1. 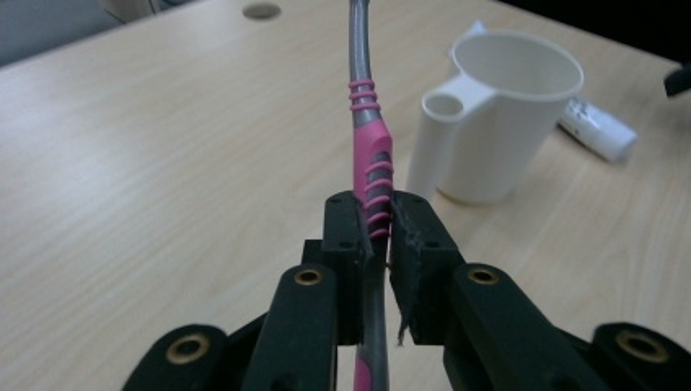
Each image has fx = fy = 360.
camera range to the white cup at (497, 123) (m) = 0.20
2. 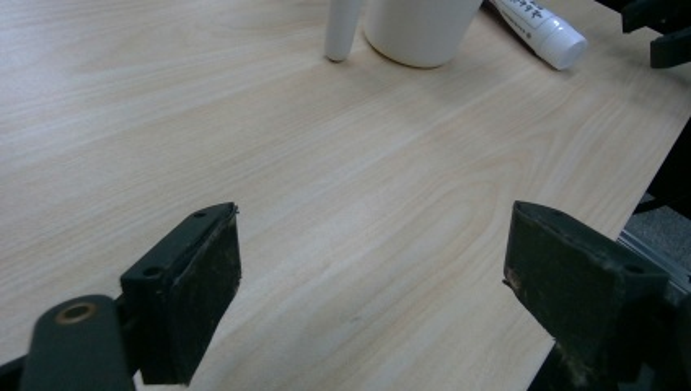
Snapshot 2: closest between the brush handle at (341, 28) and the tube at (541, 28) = brush handle
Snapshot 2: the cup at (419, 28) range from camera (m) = 0.22
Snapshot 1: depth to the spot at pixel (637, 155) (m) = 0.31
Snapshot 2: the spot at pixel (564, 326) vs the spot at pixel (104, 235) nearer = spot at pixel (564, 326)
